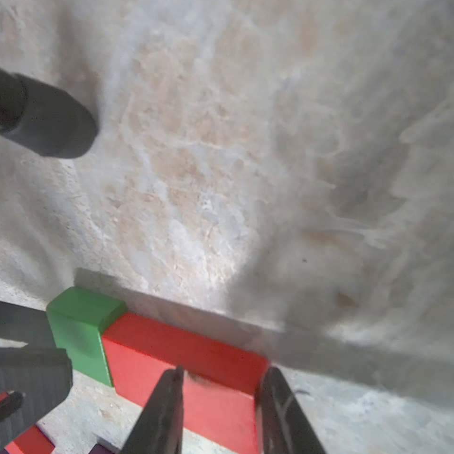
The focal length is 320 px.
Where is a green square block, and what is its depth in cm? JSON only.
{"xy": [83, 312], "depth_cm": 12.7}
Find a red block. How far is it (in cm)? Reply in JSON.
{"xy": [146, 346], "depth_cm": 11.3}
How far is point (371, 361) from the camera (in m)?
0.090
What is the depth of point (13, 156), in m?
0.132
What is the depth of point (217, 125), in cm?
8.5
